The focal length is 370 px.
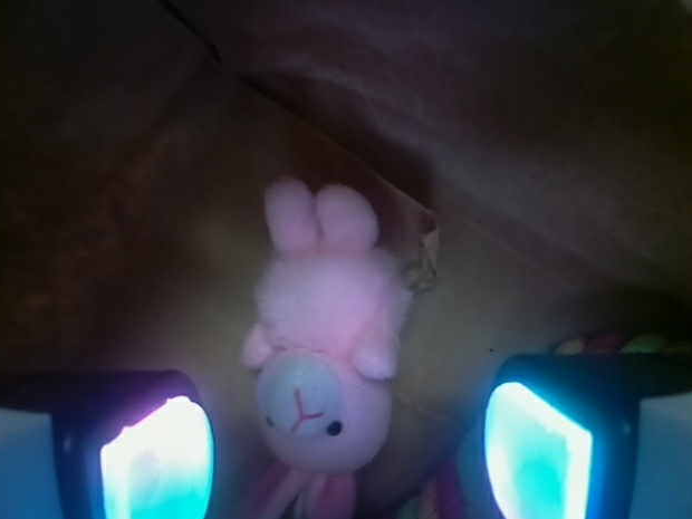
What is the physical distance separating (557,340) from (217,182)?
0.426 ft

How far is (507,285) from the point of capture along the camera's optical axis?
4.85 inches

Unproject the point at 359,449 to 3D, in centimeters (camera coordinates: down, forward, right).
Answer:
(4.9, 9.3, 0.4)

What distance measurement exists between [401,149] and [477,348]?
71 mm

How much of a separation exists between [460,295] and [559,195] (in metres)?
0.04

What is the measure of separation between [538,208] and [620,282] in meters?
0.04

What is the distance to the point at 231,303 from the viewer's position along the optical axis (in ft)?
0.43

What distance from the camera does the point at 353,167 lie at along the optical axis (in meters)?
0.13

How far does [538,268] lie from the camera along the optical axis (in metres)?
0.12

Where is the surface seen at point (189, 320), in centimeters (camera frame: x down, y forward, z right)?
(2.2, 13.0, -5.7)

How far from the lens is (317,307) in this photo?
9.6 cm

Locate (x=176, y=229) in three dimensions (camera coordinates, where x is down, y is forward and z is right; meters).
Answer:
(-0.011, 0.129, -0.061)

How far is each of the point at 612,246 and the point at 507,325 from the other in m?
0.04

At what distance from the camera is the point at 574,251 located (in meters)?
0.12

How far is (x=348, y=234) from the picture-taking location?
0.333 ft

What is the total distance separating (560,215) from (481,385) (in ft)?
0.20

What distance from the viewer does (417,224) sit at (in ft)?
0.39

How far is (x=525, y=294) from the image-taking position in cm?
12.3

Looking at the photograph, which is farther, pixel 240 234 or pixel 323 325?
pixel 240 234
